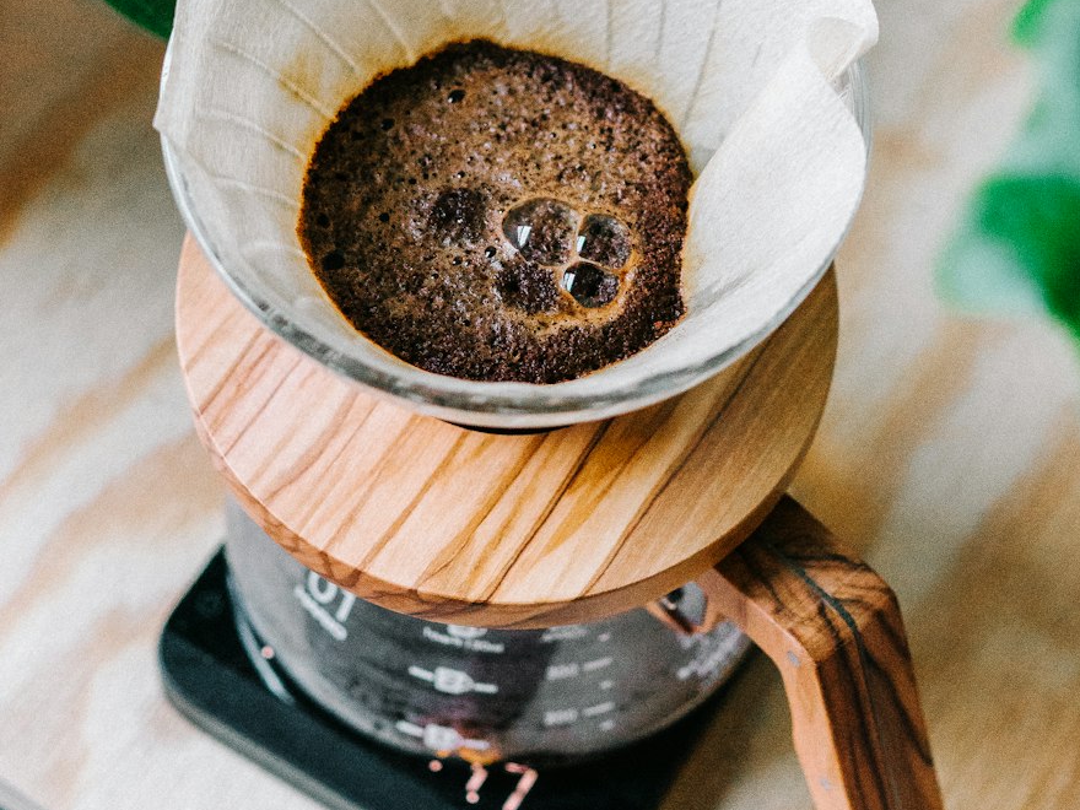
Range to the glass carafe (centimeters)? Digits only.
55.8
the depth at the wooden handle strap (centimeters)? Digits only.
50.7
